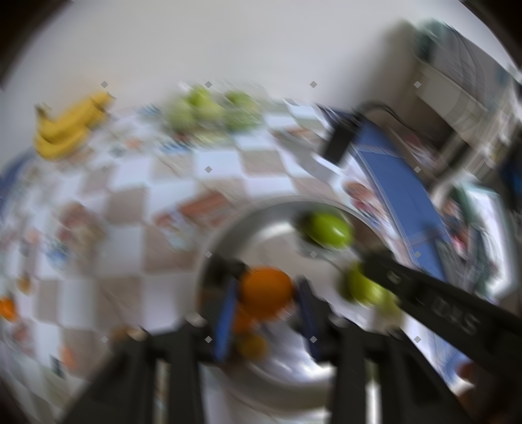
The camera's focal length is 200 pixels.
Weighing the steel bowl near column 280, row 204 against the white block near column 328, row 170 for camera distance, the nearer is the steel bowl.
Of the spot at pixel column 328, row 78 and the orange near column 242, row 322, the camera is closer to the orange near column 242, row 322.
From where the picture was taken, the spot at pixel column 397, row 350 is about fifty-two millimetres away.
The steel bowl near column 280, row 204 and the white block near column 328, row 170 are one hundred ten millimetres apart.
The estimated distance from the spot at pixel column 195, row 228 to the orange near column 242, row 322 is one hundred eighteen millimetres.
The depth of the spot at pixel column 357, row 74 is three hundred sixty-one millimetres.
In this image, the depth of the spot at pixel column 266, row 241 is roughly two hundred twenty-five millimetres.
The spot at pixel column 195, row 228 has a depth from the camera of two hundred nineteen millimetres.
